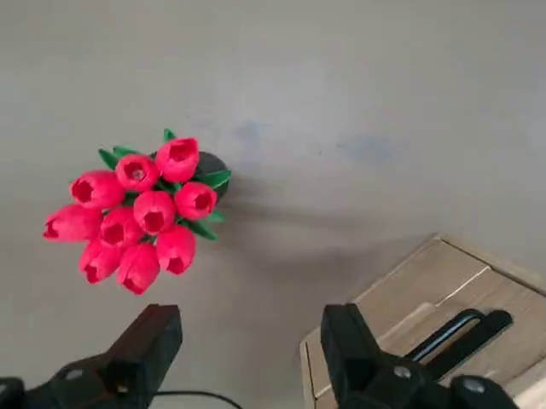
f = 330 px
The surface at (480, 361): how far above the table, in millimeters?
275
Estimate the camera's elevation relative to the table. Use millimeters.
584
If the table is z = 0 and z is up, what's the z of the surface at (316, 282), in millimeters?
0
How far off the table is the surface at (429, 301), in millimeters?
143
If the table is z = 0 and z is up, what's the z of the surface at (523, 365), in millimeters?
305
